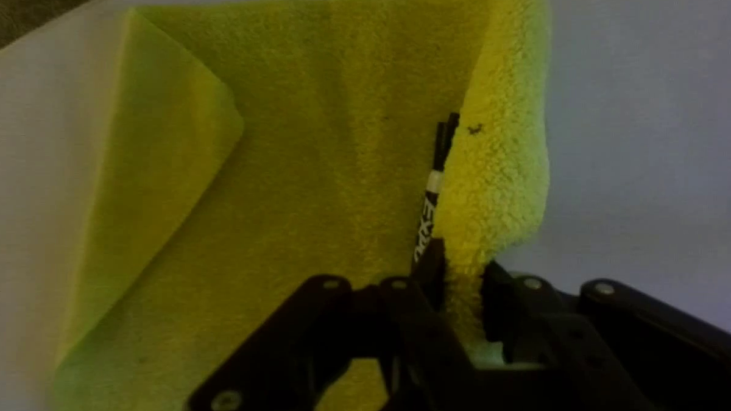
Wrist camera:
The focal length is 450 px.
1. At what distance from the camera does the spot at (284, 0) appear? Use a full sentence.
The spot at (284, 0) appears at a camera distance of 0.217 m.
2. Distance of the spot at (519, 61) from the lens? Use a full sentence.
From where the picture was taken, the spot at (519, 61) is about 0.153 m away.
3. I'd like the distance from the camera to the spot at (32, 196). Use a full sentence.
The spot at (32, 196) sits 0.244 m from the camera.
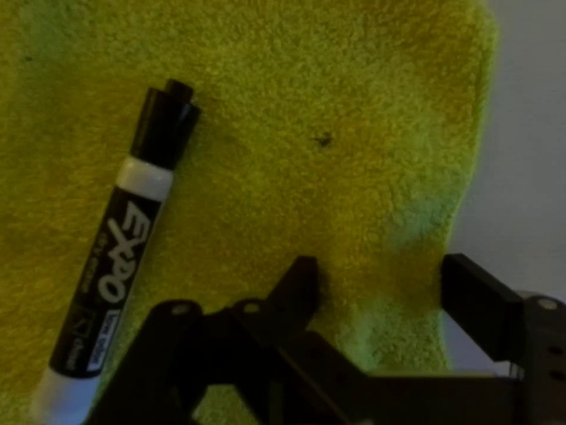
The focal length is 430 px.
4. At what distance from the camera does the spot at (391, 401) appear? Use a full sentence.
The spot at (391, 401) appears at a camera distance of 0.077 m.
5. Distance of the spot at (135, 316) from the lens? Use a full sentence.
From where the picture was taken, the spot at (135, 316) is about 0.167 m away.
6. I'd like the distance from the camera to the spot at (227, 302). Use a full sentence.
The spot at (227, 302) sits 0.165 m from the camera.
